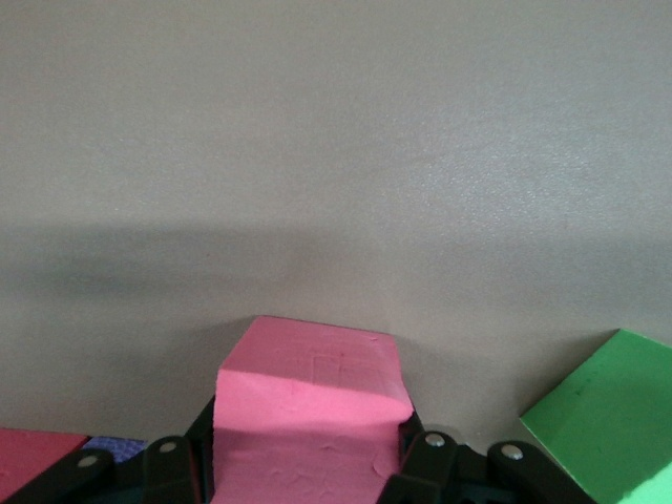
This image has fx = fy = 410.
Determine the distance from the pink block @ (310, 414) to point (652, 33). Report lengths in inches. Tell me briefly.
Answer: Close to 8 in.
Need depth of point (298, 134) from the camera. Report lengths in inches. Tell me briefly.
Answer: Looks like 7 in.
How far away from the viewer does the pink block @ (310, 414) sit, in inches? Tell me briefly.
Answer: Roughly 5 in.
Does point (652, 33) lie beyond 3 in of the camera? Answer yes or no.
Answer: yes
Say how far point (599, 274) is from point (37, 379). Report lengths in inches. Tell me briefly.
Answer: Best guess: 10 in.
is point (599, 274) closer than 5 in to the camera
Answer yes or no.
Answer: no
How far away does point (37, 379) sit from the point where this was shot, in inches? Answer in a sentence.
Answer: It's about 7 in away.
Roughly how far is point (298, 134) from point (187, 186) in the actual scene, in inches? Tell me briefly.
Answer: 2 in
